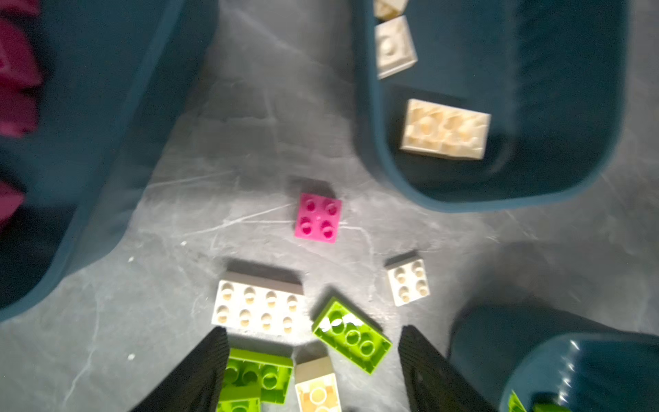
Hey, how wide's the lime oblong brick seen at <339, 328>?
3 cm

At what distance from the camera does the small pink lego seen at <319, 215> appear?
17 cm

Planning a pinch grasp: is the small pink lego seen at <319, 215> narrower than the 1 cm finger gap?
no

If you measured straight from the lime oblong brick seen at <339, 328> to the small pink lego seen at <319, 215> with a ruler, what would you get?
9 cm

